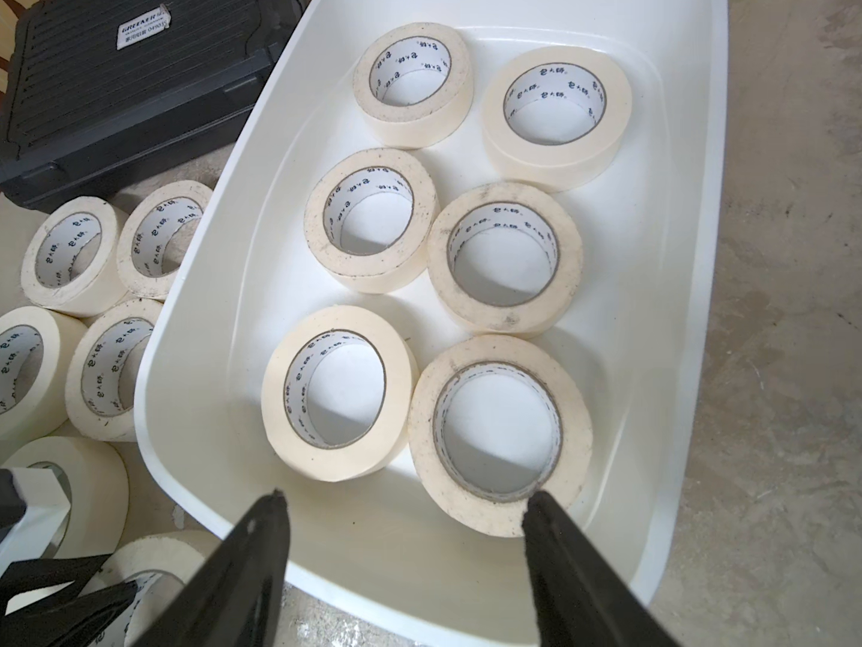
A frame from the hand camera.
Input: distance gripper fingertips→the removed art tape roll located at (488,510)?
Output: The gap is 17.7 cm.
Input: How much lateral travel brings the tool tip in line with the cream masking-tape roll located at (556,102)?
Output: My estimate is 14.3 cm right.
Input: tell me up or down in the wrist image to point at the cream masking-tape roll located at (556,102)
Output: Head up to aim at the cream masking-tape roll located at (556,102).
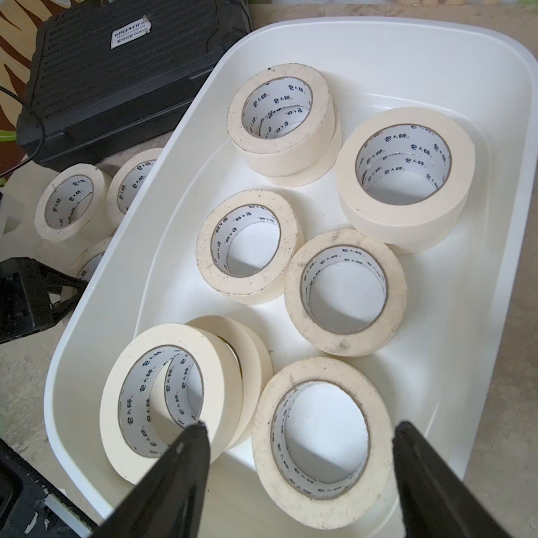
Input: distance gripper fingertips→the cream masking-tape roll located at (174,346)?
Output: The gap is 19.9 cm.
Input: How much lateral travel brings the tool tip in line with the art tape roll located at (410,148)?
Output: My estimate is 11.2 cm right.
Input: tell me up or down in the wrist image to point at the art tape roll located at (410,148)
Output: Head up to aim at the art tape roll located at (410,148).
